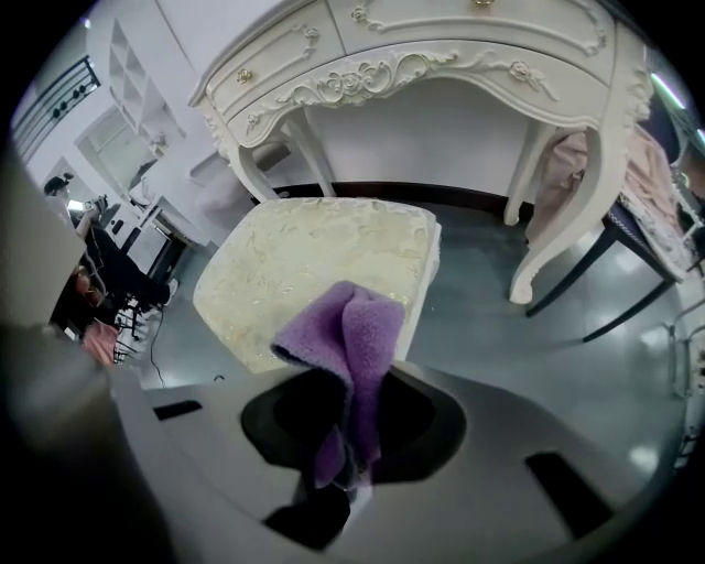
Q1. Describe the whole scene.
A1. A gripper holds a purple cloth in front of a cream padded seat and an ornate white desk with carved flowers. A dark chair with pink fabric on it stands to the right on a shiny grey floor. A person in dark clothes is in the background on the left, near white walls and shelves.

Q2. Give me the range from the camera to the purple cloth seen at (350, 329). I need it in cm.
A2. 9.2 cm

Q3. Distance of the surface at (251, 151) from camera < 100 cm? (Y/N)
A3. Y

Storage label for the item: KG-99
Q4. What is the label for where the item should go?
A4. KG-99

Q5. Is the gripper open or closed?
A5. The gripper is closed on the item it is holding.

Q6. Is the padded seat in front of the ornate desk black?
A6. No, the padded seat is cream-coloured with a shiny pattern.

